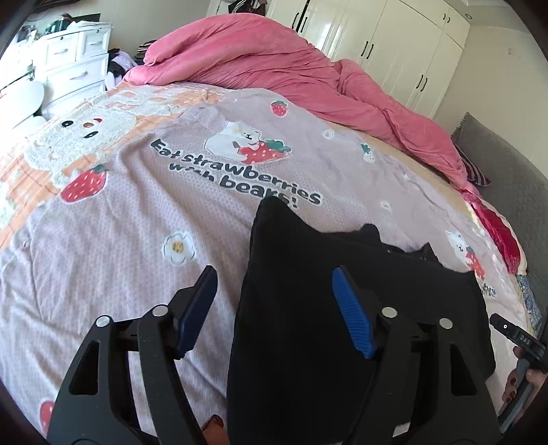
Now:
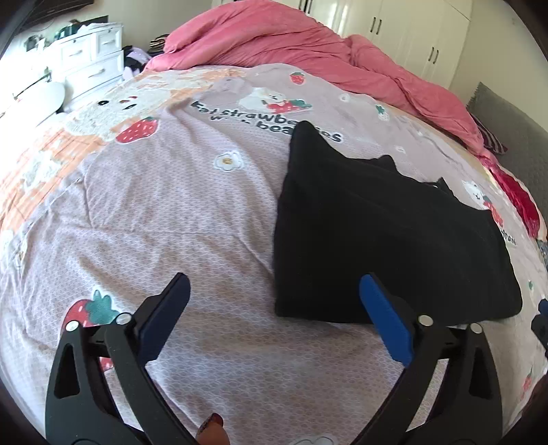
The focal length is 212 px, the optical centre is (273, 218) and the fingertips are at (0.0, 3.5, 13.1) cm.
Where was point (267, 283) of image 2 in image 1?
[222, 410]
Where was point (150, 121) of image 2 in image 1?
[98, 173]
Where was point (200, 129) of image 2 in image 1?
[152, 190]
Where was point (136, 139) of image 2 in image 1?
[81, 198]
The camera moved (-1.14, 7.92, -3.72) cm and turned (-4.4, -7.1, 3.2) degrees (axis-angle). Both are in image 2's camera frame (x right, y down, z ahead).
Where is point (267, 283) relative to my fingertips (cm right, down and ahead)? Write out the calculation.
In image 1: (222, 410)
Lens distortion: too large to triangulate
Estimated depth ≈ 14.6 cm
Right of the camera ≈ -0.4 cm
Down from the camera ≈ 4.7 cm
From the fingertips = (right, down, depth) - fingertips = (-0.4, 4.7, 14.6) - (0.0, 3.5, 13.1) = (-0.4, 1.2, 1.5) cm
Would closing now pinch that exact spot? maybe
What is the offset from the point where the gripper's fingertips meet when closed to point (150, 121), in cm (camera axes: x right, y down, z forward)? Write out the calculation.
In image 1: (98, 173)
Lens distortion: too large to triangulate
Estimated depth ≈ 24.0 cm
Right of the camera ≈ -17.6 cm
Down from the camera ≈ -13.8 cm
From the fingertips = (right, down, depth) - fingertips = (-17.6, -13.8, 24.0) - (0.0, 3.5, 13.1) = (-17.6, -17.3, 10.9) cm
Would closing now pinch that exact spot? no
